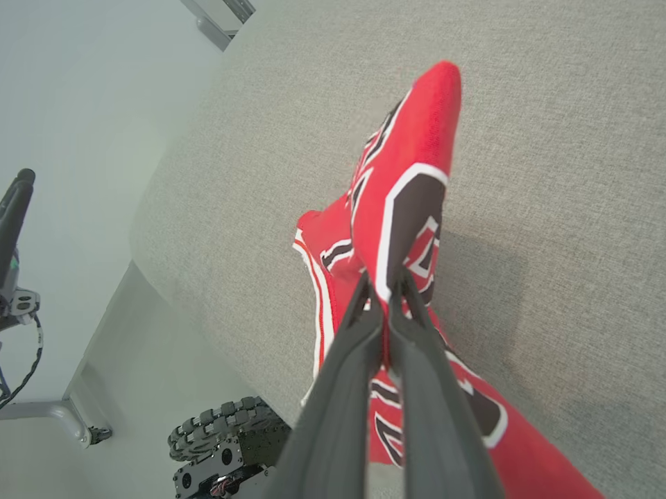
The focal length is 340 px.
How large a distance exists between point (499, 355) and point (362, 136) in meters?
0.225

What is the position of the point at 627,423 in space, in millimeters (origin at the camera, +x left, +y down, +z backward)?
(-158, 94, -163)

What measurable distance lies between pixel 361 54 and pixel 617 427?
386mm

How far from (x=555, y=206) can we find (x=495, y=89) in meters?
0.115

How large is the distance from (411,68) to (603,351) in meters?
0.282

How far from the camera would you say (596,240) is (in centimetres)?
19.1

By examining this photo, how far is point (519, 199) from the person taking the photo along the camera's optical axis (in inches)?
8.79

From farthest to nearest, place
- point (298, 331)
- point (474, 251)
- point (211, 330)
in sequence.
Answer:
point (211, 330), point (298, 331), point (474, 251)

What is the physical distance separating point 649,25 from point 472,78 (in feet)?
0.420

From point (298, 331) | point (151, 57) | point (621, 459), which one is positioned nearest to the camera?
point (621, 459)

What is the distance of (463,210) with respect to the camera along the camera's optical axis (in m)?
0.245

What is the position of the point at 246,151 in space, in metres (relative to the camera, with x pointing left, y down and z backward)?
(0.104, -0.120, -0.428)

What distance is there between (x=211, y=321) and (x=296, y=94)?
0.277 metres

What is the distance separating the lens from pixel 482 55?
0.278 m

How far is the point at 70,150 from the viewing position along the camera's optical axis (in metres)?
0.736

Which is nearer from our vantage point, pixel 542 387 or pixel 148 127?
pixel 542 387

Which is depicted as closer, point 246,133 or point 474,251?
point 474,251

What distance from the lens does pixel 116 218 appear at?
2.694 feet

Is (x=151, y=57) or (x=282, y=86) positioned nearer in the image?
(x=282, y=86)

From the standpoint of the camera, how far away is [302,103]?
0.393 metres

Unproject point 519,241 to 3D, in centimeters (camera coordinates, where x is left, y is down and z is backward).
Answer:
(-12.5, -0.5, -21.6)

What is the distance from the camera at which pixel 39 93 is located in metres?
0.674

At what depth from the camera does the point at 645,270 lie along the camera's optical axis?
0.568ft
